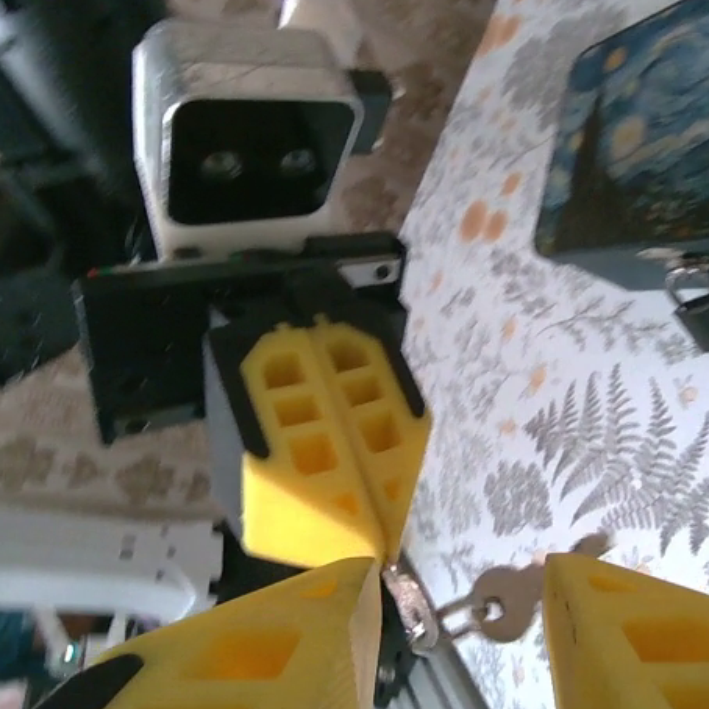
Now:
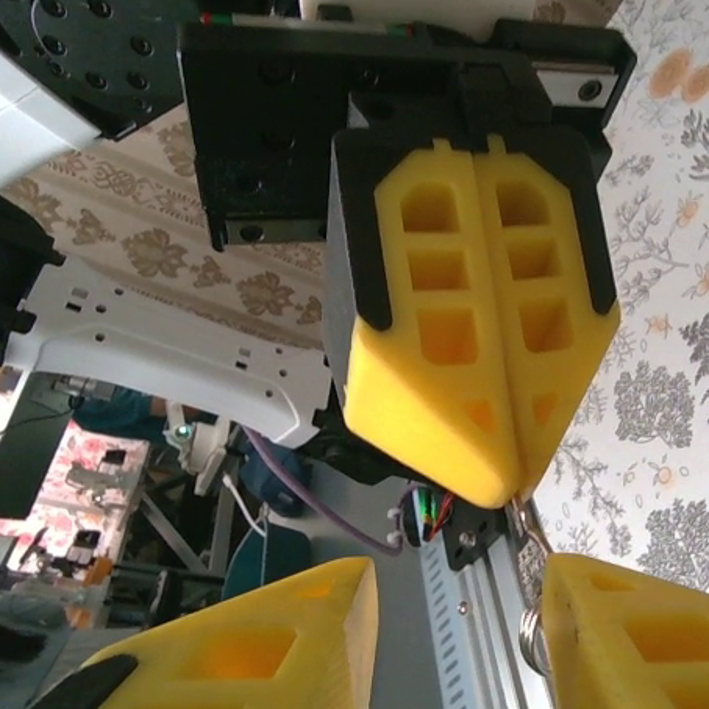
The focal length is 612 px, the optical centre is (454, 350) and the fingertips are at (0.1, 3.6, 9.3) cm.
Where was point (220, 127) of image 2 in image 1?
[112, 345]
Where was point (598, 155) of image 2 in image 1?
[395, 314]
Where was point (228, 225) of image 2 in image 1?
[115, 422]
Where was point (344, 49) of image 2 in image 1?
[199, 276]
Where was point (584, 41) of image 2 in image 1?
[369, 241]
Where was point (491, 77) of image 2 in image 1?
[308, 276]
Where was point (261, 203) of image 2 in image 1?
[146, 397]
